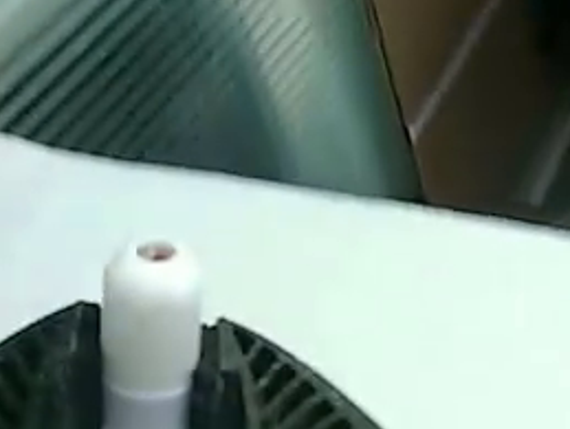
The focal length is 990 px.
distance from the white pen at (146, 304) to the surface at (463, 58)? Tell me briefly. That's roughly 53.8 in.
Please determine whether the white pen at (146, 304) is closer to the camera than the surface at (190, 111). Reply YES or NO. YES
Is the surface at (566, 293) less than 50 in from the camera? Reply YES or NO. YES
How far does the camera sit from the surface at (463, 58)? Tell me briefly. The camera is 56.8 in from the surface at (463, 58).
What is the Euclidean distance between the surface at (163, 91) and the surface at (27, 40)? Tell me briefly. 7.2 in or so.
How far away does the surface at (491, 27) sit from the point where this was shot? Tell me briefly. I'd estimate 59.4 in.
